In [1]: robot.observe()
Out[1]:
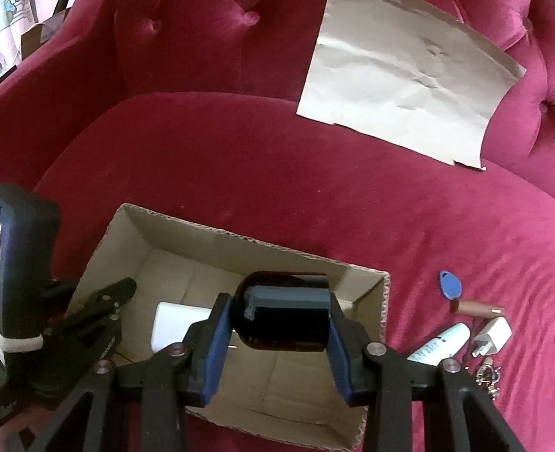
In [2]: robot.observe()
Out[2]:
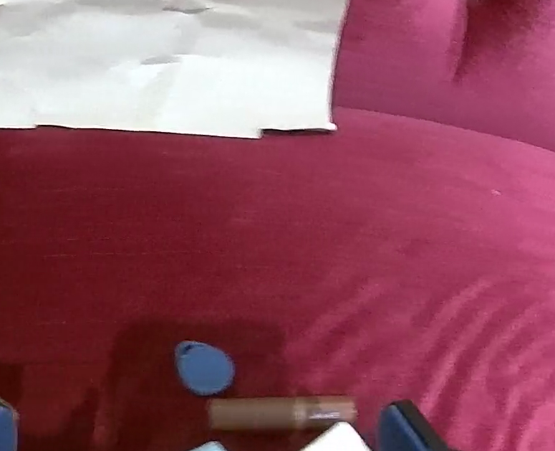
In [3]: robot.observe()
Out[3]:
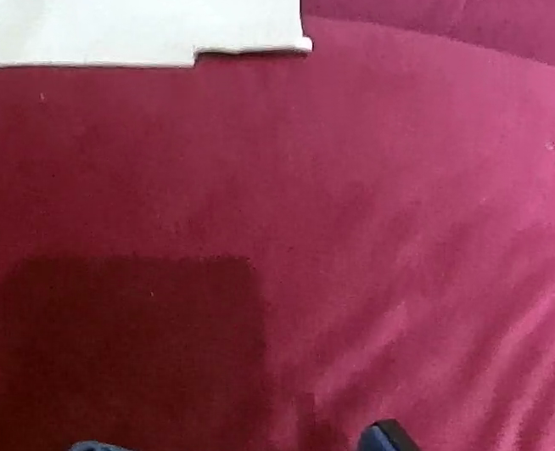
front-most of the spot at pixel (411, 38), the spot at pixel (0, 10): the spot at pixel (0, 10)
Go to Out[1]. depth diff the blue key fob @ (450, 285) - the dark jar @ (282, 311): 12.6 centimetres
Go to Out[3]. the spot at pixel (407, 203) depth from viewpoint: 22.8 centimetres
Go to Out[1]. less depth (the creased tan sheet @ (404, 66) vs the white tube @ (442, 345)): the white tube
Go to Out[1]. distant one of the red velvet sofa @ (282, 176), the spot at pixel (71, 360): the red velvet sofa @ (282, 176)
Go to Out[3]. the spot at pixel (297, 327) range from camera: 18.3 centimetres
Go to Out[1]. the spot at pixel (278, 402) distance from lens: 16.9 centimetres
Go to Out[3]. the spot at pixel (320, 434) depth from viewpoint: 16.4 centimetres
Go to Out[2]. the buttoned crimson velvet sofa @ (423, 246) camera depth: 30.4 centimetres
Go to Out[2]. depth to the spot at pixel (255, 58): 37.0 centimetres
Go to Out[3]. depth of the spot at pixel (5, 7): 23.3 centimetres
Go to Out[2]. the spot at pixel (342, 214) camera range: 31.1 centimetres
